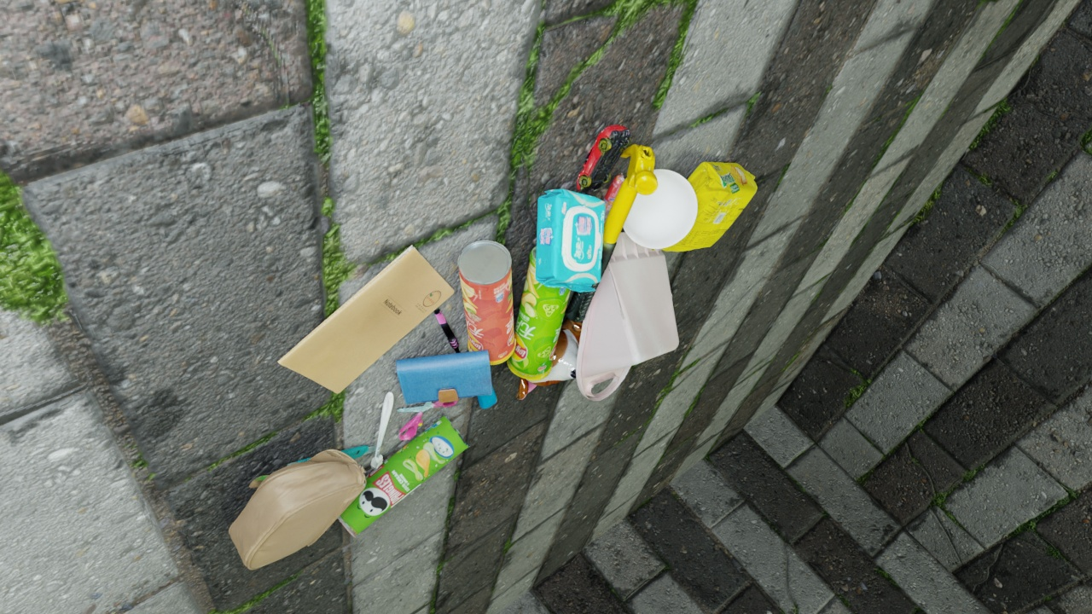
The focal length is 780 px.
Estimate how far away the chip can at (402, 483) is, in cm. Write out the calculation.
Edges: (340, 522), (457, 431)
True size parallel to the image plane ~ 24.5 cm
Size in the image = sqrt((457 - 340)**2 + (522 - 431)**2) = 148 px
Distance from the camera = focal length * true size / size in the image = 780 * 24.5 / 148 = 129.1 cm
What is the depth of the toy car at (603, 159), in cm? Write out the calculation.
Edges: (620, 124), (584, 193)
True size parallel to the image plane ~ 10.3 cm
Size in the image = sqrt((620 - 584)**2 + (193 - 124)**2) = 78 px
Distance from the camera = focal length * true size / size in the image = 780 * 10.3 / 78 = 103.0 cm
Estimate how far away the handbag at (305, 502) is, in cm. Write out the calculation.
Edges: (229, 535), (365, 471)
True size parallel to the image plane ~ 20.8 cm
Size in the image = sqrt((365 - 229)**2 + (535 - 471)**2) = 150 px
Distance from the camera = focal length * true size / size in the image = 780 * 20.8 / 150 = 108.2 cm
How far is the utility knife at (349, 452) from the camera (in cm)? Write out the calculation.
Edges: (294, 462), (369, 446)
True size parallel to the image plane ~ 11.3 cm
Size in the image = sqrt((369 - 294)**2 + (462 - 446)**2) = 77 px
Distance from the camera = focal length * true size / size in the image = 780 * 11.3 / 77 = 114.5 cm
